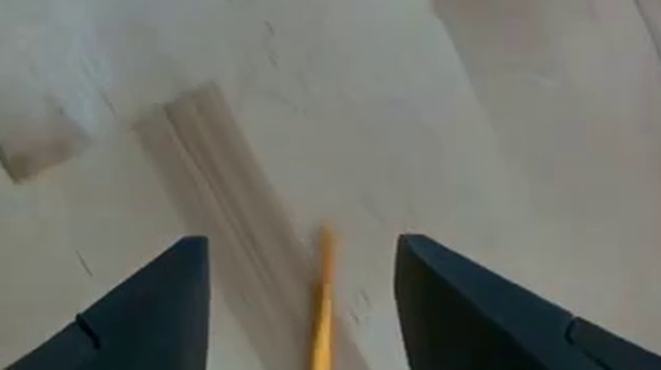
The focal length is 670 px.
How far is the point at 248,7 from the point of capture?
0.124 meters

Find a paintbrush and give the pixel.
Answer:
[318,350]

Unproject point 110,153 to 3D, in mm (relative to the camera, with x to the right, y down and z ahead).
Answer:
(-42, -6, 124)

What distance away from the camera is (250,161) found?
0.129 meters

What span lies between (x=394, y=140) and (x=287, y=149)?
0.021 m

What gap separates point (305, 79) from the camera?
0.422 feet

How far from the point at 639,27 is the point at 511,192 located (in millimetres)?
41

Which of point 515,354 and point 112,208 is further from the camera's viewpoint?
point 112,208

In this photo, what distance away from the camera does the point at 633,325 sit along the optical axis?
0.149 m

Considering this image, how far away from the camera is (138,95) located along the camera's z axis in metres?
0.124

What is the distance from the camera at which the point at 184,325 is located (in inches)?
3.19

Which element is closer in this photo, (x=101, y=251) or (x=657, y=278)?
(x=101, y=251)

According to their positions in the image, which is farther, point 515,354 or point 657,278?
point 657,278

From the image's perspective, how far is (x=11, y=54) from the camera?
0.118 metres

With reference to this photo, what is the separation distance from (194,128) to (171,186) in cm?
1.2

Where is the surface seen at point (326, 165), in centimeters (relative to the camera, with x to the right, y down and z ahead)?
(-0.1, -0.4, 13.2)

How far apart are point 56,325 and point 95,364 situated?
73 millimetres

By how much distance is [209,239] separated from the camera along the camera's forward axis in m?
0.131
